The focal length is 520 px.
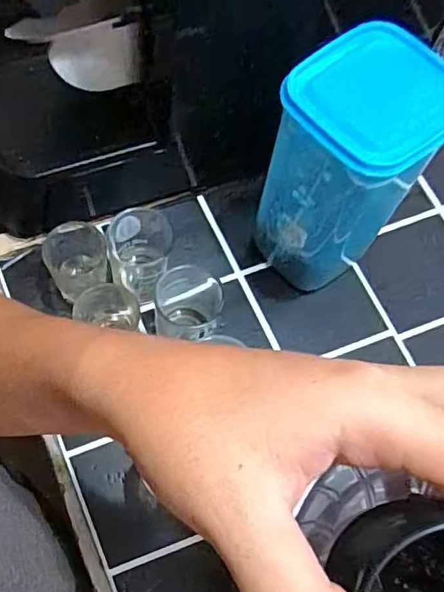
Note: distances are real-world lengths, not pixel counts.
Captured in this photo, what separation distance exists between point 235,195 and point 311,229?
0.112 metres

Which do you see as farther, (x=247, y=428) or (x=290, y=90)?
(x=290, y=90)

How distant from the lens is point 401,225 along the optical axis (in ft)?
1.803

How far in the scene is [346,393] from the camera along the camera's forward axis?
152mm

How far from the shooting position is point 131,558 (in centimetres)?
35.6

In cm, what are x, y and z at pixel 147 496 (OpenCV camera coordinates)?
(-5.7, 15.7, 38.1)

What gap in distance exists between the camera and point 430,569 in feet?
0.602

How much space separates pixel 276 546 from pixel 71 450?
11.76 inches

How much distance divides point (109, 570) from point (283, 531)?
276 mm

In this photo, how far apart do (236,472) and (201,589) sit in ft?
0.894

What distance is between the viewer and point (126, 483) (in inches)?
15.19

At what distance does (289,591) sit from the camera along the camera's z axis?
127 millimetres

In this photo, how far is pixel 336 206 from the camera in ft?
1.427

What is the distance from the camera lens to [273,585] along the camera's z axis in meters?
0.129

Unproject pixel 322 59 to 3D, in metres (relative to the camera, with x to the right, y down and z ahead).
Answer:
(0.057, -0.138, 0.399)

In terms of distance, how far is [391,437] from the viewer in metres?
0.147

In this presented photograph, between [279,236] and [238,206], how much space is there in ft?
0.299

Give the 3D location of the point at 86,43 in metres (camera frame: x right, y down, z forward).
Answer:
(-0.104, -0.172, 0.428)

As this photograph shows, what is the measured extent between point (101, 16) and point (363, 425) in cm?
38.2
